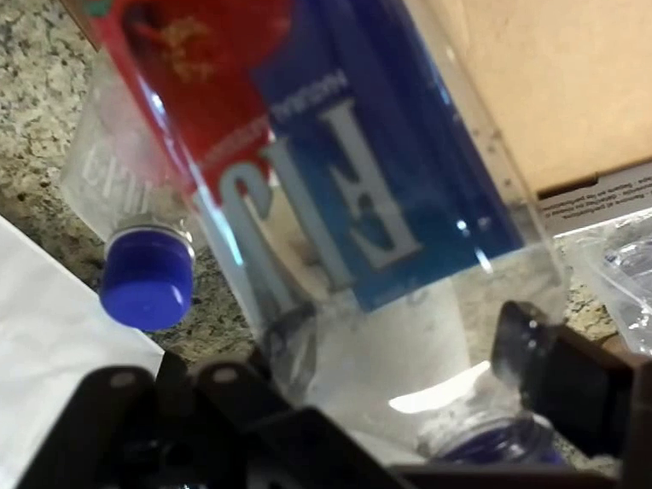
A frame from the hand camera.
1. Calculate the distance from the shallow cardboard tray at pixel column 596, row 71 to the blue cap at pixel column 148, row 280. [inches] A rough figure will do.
12
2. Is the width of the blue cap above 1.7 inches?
Nope
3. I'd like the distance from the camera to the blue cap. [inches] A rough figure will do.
8
